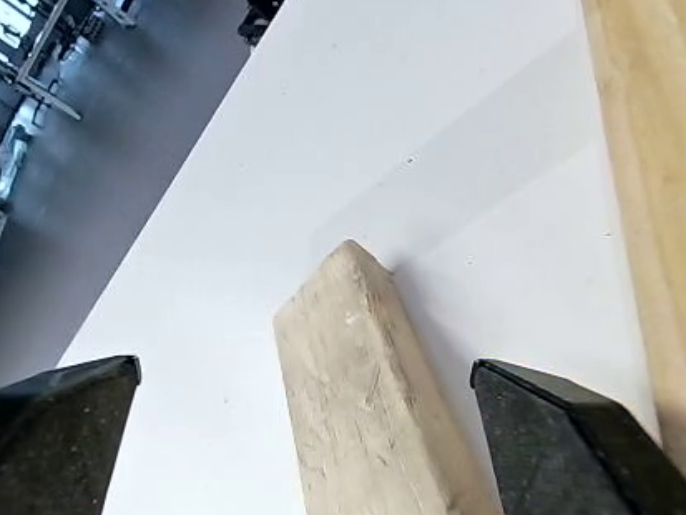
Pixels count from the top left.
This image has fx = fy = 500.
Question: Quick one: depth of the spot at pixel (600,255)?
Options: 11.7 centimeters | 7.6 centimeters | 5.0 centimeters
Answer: 11.7 centimeters

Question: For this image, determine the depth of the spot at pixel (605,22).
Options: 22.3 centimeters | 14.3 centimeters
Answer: 14.3 centimeters

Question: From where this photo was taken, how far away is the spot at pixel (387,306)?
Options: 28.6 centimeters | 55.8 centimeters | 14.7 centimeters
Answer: 14.7 centimeters

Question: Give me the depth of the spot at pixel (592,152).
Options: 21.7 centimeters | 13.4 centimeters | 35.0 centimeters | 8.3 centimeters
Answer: 13.4 centimeters

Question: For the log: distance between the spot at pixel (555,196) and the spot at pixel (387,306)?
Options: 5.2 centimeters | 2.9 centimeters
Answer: 5.2 centimeters

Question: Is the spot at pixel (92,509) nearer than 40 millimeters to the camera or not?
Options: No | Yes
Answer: No

